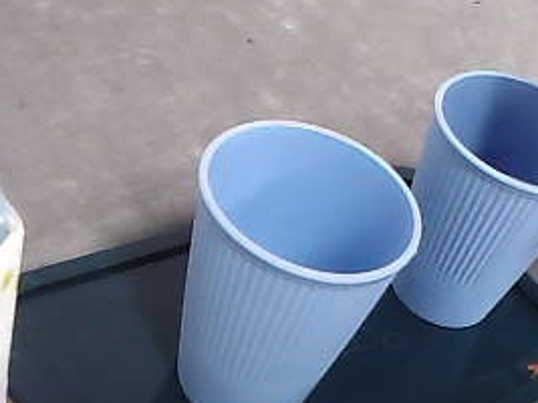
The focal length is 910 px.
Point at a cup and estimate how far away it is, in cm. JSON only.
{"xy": [307, 226], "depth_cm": 37.8}
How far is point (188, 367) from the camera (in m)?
0.368
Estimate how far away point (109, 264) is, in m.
0.414
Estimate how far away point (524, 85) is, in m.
0.440
